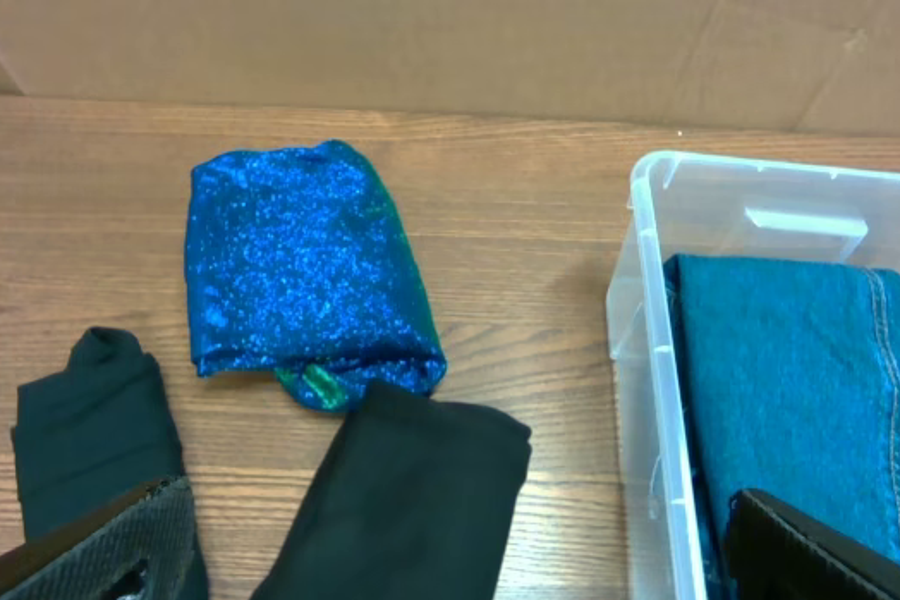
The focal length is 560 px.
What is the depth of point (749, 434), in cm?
33.3
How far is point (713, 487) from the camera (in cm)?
32.4
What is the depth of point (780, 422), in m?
0.340
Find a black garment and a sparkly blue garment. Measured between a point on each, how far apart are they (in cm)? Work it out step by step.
Black garment: pixel (95, 432), depth ≈ 35.7 cm
Sparkly blue garment: pixel (308, 301), depth ≈ 39.1 cm
Offset in the image plane ≈ 15.5 cm
Depth offset = 39.1 - 35.7 = 3.4 cm
Distance = √(offset in the image plane² + depth offset²) = √(15.5² + 3.4²) = 15.9 cm
